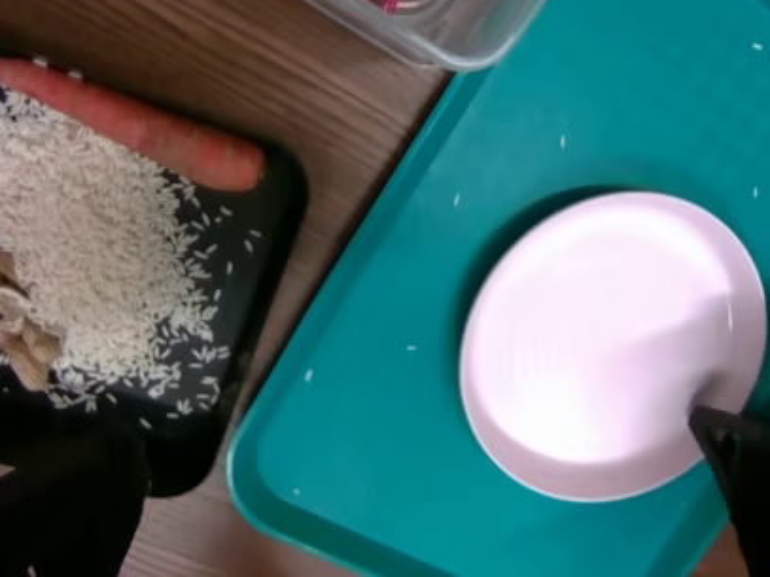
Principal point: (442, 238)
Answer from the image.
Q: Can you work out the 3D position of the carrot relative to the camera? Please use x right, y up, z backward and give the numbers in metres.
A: (-0.102, 0.036, -0.282)
